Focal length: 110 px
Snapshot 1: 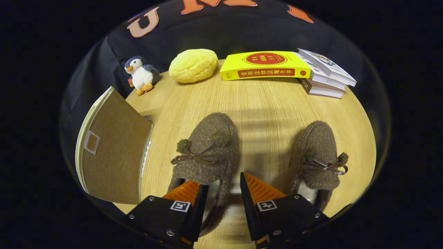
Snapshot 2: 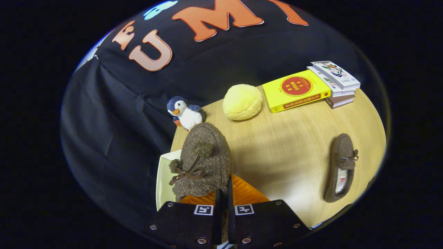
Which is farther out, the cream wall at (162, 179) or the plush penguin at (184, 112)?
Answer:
the plush penguin
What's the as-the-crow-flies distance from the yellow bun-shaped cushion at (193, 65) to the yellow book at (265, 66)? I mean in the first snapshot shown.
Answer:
about 0.203 m
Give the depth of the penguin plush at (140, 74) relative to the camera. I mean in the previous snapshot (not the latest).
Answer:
about 0.332 m
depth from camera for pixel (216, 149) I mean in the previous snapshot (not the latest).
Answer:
about 0.141 m
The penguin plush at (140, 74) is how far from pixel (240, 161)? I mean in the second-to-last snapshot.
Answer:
about 0.537 m
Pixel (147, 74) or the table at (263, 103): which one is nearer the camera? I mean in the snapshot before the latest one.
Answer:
the table at (263, 103)
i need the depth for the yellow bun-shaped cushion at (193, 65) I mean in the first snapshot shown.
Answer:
about 0.275 m
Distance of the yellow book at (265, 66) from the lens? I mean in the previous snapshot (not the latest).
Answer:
about 0.251 m
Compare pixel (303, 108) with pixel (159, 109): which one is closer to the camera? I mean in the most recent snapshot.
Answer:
pixel (303, 108)
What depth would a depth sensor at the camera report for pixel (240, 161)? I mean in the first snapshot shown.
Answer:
about 0.193 m
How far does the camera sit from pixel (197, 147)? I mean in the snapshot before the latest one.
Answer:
about 0.144 m
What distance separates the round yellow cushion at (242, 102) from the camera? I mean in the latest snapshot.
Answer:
about 0.392 m
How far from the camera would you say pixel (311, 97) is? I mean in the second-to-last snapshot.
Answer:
about 0.237 m
